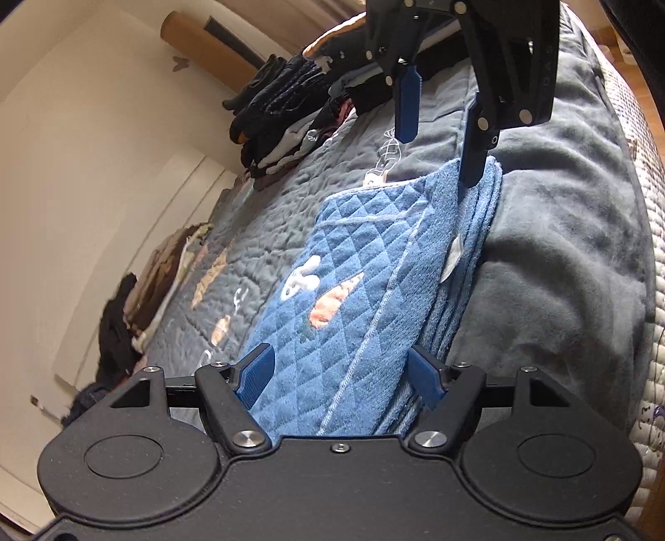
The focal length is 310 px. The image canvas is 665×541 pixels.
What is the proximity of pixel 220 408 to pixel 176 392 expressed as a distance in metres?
0.029

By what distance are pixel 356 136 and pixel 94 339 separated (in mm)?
1867

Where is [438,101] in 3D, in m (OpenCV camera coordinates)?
(0.129, -0.226, 0.349)

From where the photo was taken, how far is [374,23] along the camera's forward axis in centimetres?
15.5

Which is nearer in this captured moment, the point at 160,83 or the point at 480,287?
the point at 480,287

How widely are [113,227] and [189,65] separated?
1.352 metres

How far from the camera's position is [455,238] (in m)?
0.184

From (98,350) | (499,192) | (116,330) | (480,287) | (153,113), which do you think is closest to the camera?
(480,287)

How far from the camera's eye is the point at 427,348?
0.158 meters

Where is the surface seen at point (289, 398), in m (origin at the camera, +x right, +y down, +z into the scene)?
(-0.036, 0.089, 0.211)

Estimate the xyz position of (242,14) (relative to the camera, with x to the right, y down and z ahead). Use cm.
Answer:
(-58.9, -157.0, 131.9)

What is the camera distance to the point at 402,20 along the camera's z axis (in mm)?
135

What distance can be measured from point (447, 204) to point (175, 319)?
1.023 m

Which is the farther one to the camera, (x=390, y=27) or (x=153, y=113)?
(x=153, y=113)

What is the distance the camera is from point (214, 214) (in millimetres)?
1784

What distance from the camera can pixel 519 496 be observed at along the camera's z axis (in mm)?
38

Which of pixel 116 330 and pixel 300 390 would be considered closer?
pixel 300 390

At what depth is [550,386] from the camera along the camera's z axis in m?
0.077

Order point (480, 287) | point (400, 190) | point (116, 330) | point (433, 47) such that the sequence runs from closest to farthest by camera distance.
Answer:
point (480, 287)
point (400, 190)
point (433, 47)
point (116, 330)

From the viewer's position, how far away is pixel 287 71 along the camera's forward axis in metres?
0.663

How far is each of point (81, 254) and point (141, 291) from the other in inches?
26.64

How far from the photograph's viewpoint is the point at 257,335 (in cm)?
30.1

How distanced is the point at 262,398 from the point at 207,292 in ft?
1.998
